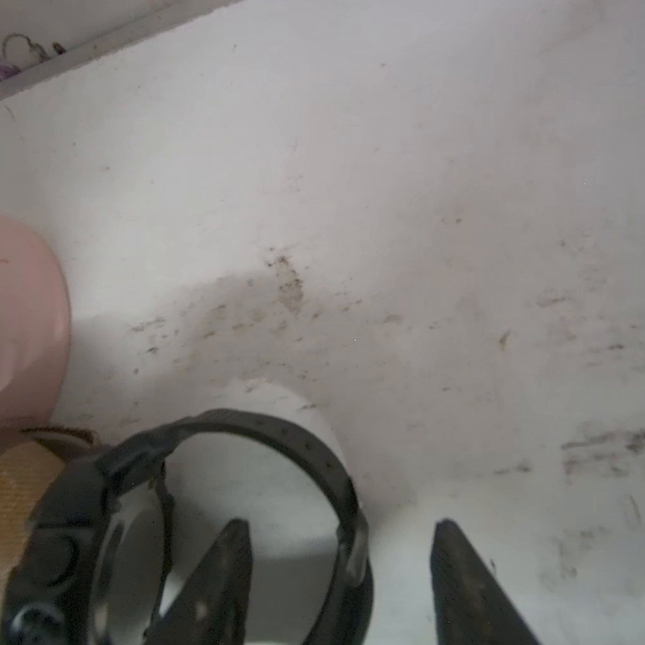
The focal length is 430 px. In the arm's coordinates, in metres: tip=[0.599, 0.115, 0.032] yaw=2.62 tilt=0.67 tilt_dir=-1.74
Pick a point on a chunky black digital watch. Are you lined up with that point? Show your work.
Chunky black digital watch: pixel (89, 551)
Spot straight below the gripper: (339, 542)
Gap right in the image ≈ -0.047 m
Gap up in the image ≈ 0.002 m
Image right, in the arm's axes = (cos(yaw), sin(yaw)) = (cos(2.62), sin(2.62)) = (-0.867, 0.498)
Image up, in the arm's axes = (-sin(yaw), cos(yaw)) = (-0.498, -0.867)
Move = gap right × image right + gap up × image up = -0.047 × (-0.867, 0.498) + 0.002 × (-0.498, -0.867) = (0.040, -0.025) m
New position = tip + move = (0.599, 0.115) + (0.040, -0.025) = (0.639, 0.090) m
Length of the move = √(0.040² + (-0.025)²) = 0.047 m
Lined up (within 0.02 m)? 0.047 ≥ 0.02, so no
